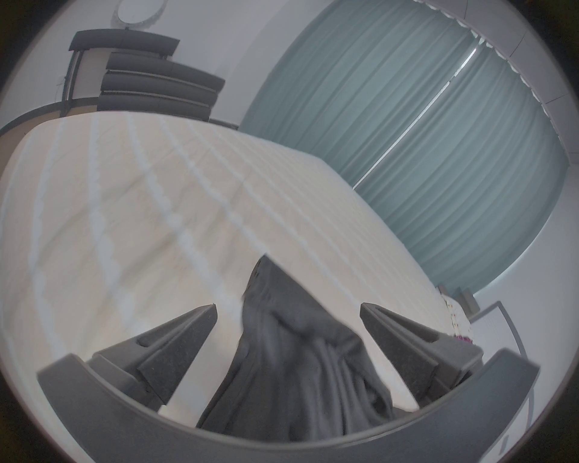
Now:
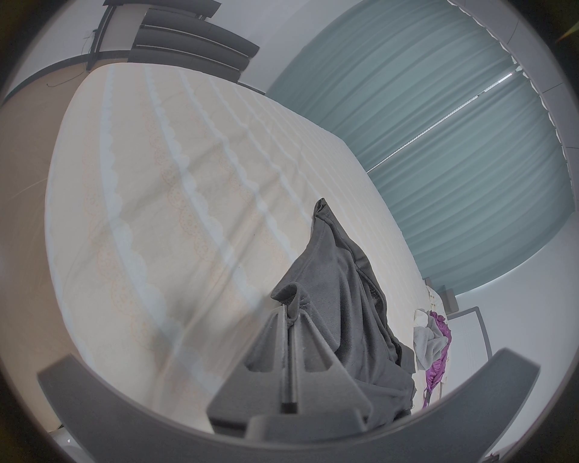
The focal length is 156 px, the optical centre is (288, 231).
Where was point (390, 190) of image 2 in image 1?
[383, 200]
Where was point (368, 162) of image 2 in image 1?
[353, 176]
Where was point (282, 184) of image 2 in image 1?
[180, 251]
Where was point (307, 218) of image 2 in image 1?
[230, 303]
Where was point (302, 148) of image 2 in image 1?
[249, 177]
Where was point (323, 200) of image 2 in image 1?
[264, 258]
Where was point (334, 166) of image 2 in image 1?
[305, 190]
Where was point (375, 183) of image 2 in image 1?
[365, 197]
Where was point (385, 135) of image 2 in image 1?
[365, 144]
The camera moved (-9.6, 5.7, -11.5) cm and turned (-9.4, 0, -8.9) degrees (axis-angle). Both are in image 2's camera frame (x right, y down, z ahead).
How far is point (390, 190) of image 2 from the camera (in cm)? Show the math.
Match in image 1: (383, 200)
Lens distortion: too large to triangulate
Estimated depth ~ 130.2 cm
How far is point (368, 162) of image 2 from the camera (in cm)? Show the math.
Match in image 1: (353, 176)
Lens distortion: too large to triangulate
Estimated depth ~ 132.9 cm
